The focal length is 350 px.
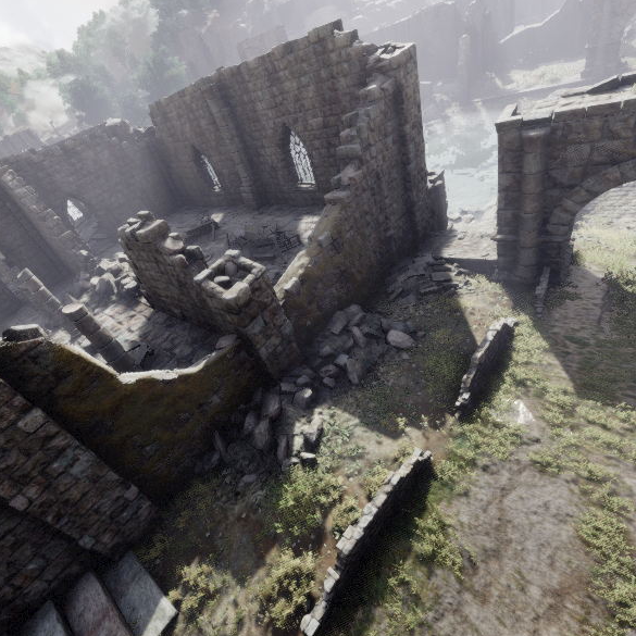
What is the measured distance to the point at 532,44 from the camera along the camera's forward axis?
131 ft

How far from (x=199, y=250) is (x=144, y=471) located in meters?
5.91

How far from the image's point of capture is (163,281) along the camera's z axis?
1171cm

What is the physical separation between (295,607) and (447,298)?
33.5 feet

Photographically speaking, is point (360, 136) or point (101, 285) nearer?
point (360, 136)

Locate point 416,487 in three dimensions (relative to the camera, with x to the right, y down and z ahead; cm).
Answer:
(215, 370, 768)

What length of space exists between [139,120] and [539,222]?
8136cm

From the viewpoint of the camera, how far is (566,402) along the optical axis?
8.23 meters

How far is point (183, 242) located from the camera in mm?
10225

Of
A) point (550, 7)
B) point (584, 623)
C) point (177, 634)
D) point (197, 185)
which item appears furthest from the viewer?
point (550, 7)

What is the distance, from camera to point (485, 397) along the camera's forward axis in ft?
30.1

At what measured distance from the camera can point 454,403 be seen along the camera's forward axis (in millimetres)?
9026

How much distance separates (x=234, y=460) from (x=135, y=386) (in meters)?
3.35

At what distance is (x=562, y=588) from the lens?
18.7 ft

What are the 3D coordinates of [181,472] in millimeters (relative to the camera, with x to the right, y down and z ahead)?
(-3579, 4024, 8961)

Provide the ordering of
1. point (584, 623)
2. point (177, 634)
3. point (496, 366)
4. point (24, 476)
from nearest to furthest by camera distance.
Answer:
point (584, 623) → point (24, 476) → point (177, 634) → point (496, 366)

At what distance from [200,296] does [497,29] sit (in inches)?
2126

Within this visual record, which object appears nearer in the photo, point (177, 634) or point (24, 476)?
point (24, 476)

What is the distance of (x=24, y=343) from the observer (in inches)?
234

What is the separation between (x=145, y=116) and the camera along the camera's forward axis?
68728mm

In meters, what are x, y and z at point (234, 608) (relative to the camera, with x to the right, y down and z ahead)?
(-1.62, 5.60, 6.67)

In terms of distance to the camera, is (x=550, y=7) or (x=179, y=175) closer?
(x=179, y=175)

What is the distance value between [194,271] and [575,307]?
11718 mm
